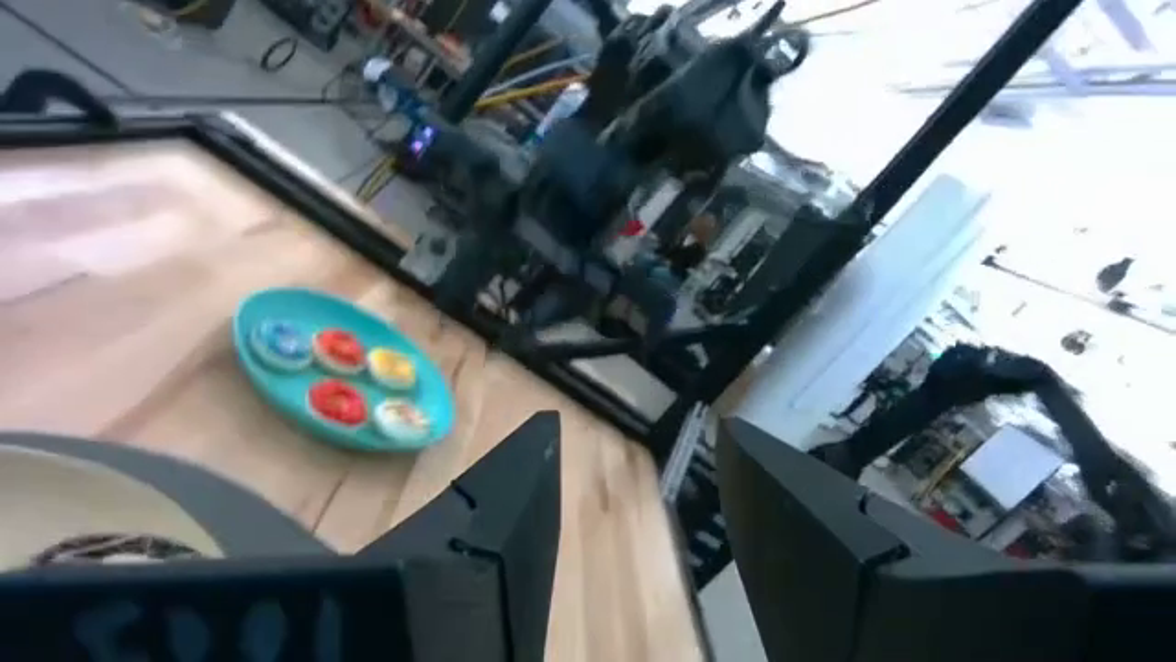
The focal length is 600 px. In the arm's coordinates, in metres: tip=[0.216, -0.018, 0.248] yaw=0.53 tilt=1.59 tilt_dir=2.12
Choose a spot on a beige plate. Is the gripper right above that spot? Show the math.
Beige plate: at (67, 497)
Spot straight below the gripper: below the image
Gap right in the image ≈ -0.137 m
Gap up in the image ≈ 0.138 m
Image right, in the arm's axes = (cos(yaw), sin(yaw)) = (cos(0.53), sin(0.53)) = (0.863, 0.506)
Image up, in the arm's axes = (-sin(yaw), cos(yaw)) = (-0.506, 0.863)
Move = gap right * image right + gap up * image up = -0.137 * (0.863, 0.506) + 0.138 * (-0.506, 0.863) = (-0.188, 0.050) m
New position = tip + move = (0.216, -0.018) + (-0.188, 0.050) = (0.028, 0.032) m
Distance to move = sqrt((-0.188)^2 + 0.050^2) = 0.195 m
Lined up (within 0.02 m)? 0.195 >= 0.02, so no
